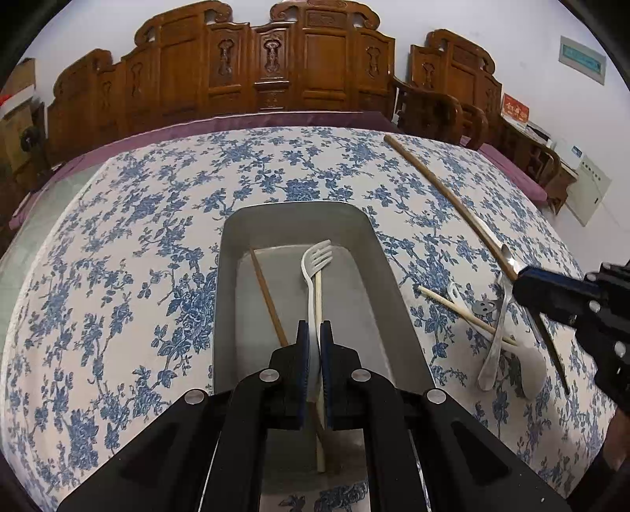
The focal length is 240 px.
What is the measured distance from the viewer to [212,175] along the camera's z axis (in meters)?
0.333

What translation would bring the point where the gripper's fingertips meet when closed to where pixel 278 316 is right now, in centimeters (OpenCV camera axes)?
(-2.9, 0.5, 6.5)

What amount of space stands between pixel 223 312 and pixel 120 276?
0.163 metres

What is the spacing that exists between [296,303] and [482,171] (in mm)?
577

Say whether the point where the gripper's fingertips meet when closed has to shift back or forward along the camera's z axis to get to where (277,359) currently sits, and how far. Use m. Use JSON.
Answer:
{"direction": "back", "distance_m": 0.037}

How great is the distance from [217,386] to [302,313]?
99mm

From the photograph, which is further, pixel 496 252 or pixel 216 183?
pixel 216 183

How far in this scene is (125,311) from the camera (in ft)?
0.596

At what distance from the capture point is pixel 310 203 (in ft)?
0.690

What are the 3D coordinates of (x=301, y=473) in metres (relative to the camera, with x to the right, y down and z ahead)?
(-0.009, 0.139, 0.120)

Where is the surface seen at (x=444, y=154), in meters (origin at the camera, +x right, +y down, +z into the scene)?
(0.318, -0.277, 0.484)

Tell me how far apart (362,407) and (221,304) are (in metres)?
0.118

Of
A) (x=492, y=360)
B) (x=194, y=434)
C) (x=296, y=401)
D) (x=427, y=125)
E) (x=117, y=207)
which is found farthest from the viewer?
(x=427, y=125)

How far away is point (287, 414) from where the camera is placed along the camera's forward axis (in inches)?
2.59

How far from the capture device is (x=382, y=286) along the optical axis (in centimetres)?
18.9

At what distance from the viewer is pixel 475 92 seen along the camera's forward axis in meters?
0.909

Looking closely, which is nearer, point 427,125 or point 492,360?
point 492,360

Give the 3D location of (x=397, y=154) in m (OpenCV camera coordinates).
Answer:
(0.168, -0.229, 0.431)

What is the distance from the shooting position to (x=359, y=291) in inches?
8.55

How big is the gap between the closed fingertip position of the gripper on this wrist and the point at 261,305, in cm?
8.3

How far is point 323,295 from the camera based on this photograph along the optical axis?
0.693 feet

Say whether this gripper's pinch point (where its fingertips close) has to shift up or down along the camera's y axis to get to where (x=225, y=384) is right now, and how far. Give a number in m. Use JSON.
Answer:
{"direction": "down", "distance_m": 0.036}

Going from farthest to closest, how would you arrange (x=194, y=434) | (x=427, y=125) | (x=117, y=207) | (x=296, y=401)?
(x=427, y=125), (x=117, y=207), (x=296, y=401), (x=194, y=434)

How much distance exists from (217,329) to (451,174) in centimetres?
49.3

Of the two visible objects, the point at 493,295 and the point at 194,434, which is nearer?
the point at 194,434

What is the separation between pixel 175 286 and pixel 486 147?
1.496 m

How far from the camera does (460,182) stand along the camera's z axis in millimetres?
394
